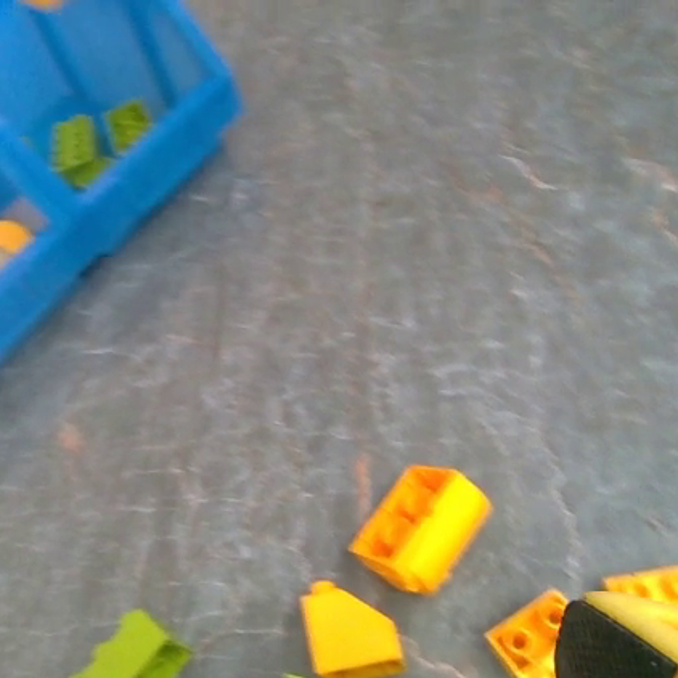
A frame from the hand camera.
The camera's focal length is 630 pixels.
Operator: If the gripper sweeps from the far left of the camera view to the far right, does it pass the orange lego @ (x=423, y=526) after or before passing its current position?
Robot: After.
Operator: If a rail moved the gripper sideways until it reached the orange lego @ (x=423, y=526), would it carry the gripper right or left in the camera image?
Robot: Right.
